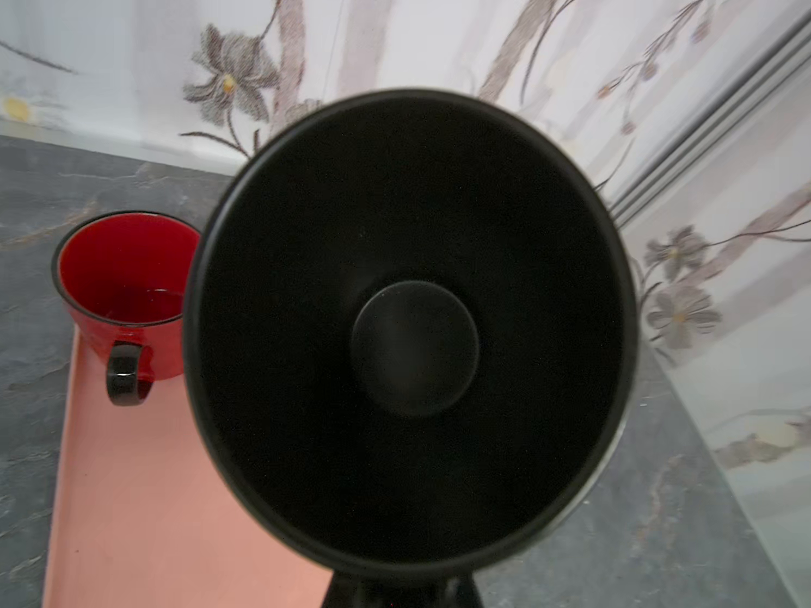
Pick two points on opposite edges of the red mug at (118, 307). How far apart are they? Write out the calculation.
True span ≈ 11.7 cm
Opposite edges: (107, 390), (131, 212)
Span in pixels = √((131 - 107)² + (390 - 212)²) = 180 px
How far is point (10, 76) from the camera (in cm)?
33.9
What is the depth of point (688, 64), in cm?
51.9
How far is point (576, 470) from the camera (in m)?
0.066
